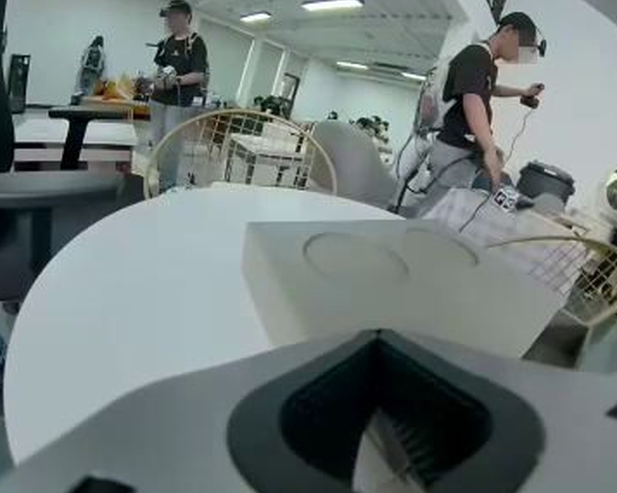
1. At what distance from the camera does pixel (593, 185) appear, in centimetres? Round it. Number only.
178
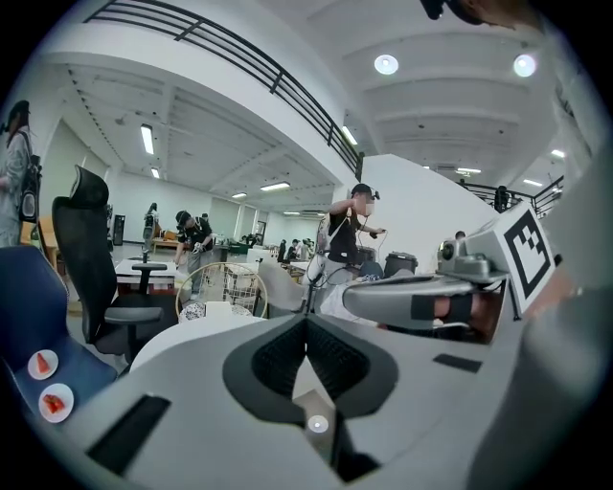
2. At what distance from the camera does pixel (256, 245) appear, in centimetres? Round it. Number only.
576
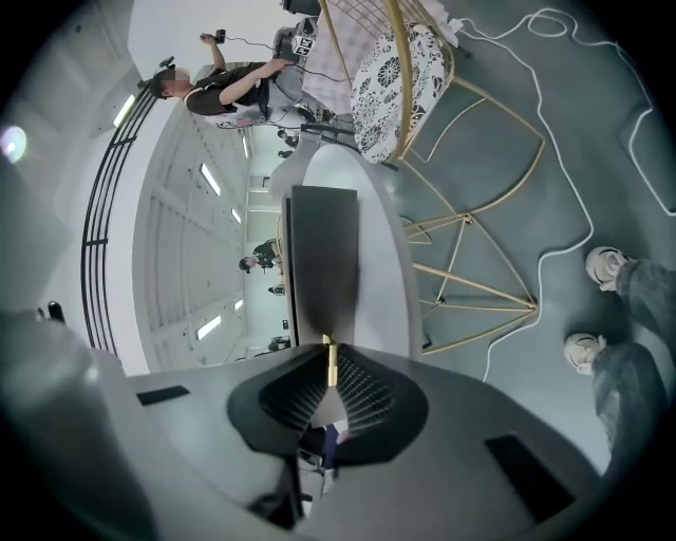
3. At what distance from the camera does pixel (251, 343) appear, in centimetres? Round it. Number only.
487
